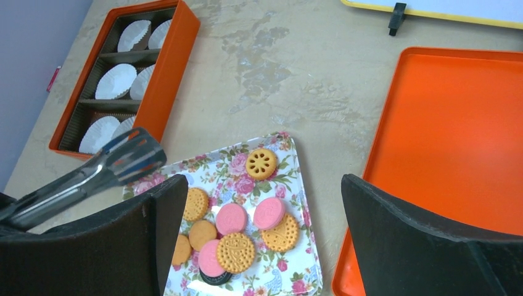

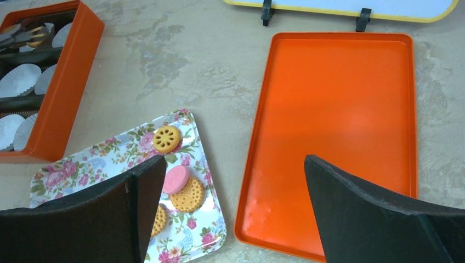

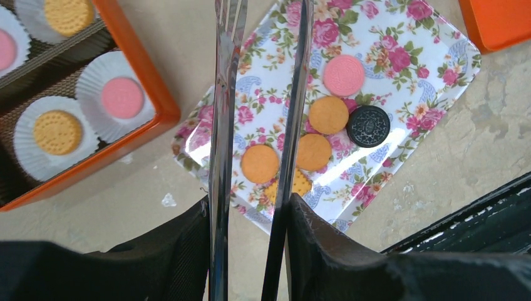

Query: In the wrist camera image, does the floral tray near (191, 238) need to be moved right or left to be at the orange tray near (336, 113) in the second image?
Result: Right
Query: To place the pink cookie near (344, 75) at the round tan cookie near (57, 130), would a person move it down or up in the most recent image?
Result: Down
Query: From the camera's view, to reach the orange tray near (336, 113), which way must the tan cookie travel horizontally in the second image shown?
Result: Right
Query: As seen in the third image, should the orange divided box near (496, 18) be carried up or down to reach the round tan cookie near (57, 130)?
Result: Down
